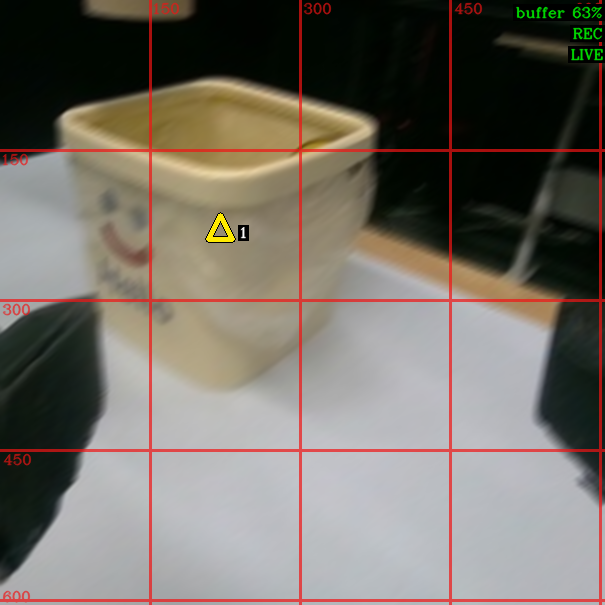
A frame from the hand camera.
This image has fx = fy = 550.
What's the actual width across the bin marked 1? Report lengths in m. 0.192 m
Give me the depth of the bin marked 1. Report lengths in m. 0.284 m
